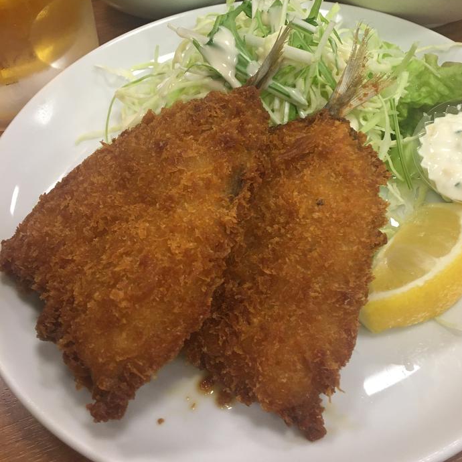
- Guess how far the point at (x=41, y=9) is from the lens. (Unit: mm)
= 317
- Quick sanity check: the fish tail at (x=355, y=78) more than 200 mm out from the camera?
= yes
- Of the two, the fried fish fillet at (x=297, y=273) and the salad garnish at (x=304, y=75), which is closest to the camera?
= fried fish fillet
